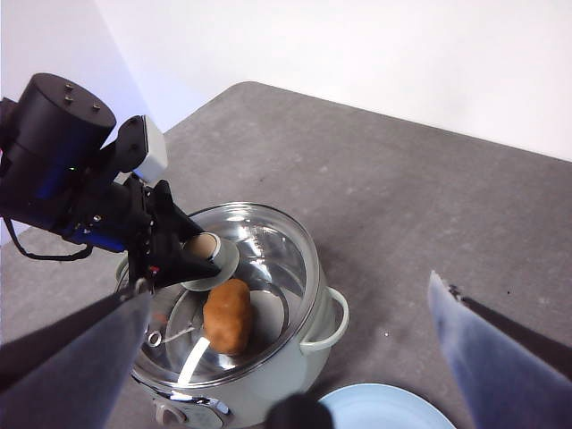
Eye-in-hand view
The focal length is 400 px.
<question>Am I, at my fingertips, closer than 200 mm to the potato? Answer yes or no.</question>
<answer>no</answer>
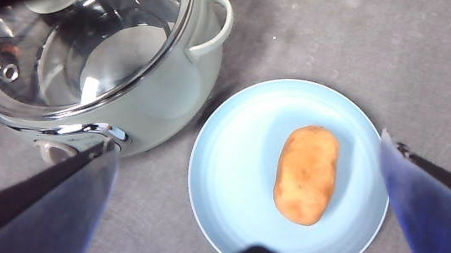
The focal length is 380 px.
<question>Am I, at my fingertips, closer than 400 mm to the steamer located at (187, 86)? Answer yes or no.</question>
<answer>yes</answer>
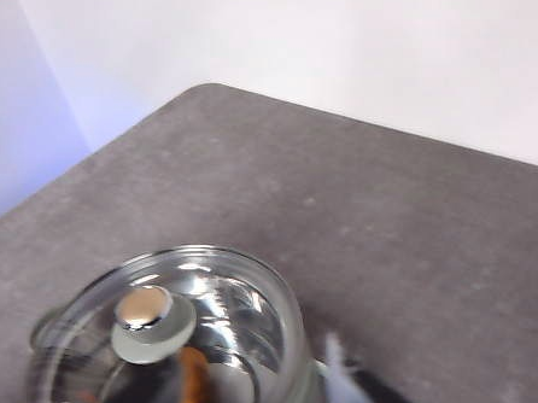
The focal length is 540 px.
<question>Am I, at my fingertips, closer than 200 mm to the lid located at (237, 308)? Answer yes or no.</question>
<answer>no</answer>
